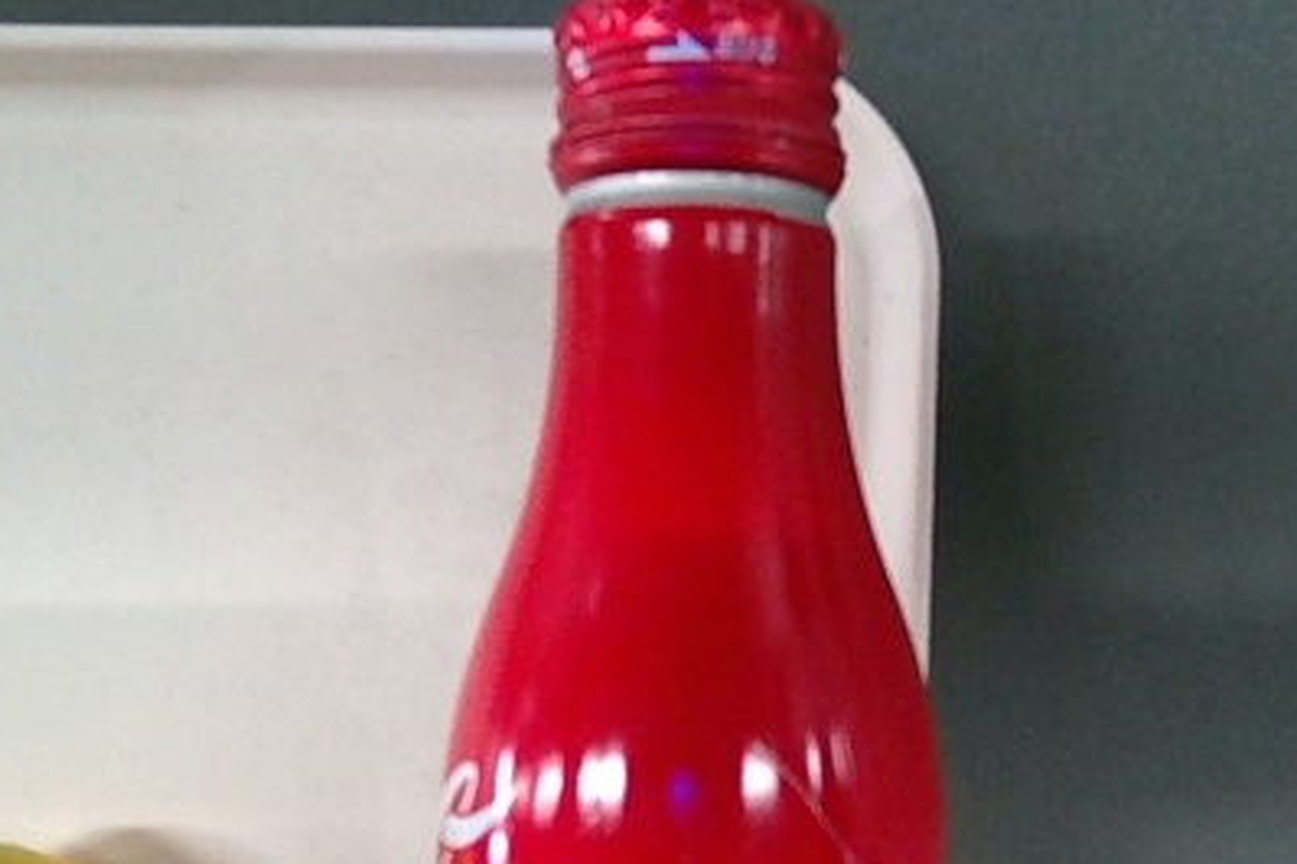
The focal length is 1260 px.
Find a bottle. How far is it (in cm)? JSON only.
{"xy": [692, 800], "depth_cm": 10.2}
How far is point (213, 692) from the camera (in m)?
0.20
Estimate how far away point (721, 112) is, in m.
0.10
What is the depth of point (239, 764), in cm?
19.8
